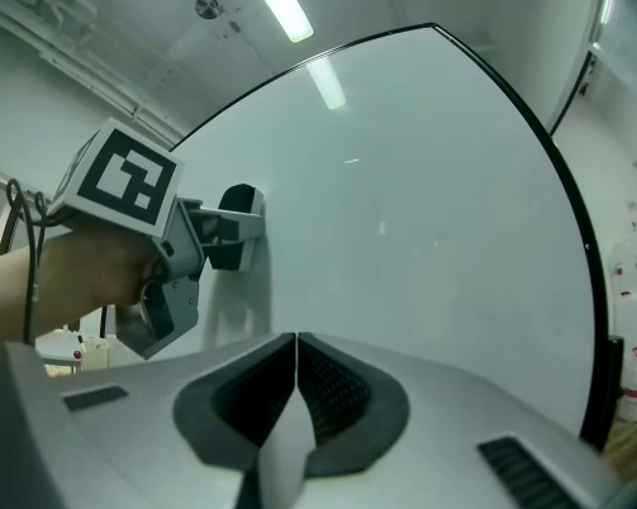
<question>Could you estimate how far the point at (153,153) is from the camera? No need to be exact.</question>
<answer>92mm.</answer>
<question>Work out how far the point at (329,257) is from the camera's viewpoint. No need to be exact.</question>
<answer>195mm.</answer>
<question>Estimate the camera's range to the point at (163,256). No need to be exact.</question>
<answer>106mm.</answer>
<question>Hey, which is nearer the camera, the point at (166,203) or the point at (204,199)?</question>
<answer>The point at (166,203).</answer>
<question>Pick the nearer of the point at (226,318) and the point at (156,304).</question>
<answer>The point at (156,304).</answer>
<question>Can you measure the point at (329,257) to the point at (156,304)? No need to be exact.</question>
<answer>163mm.</answer>
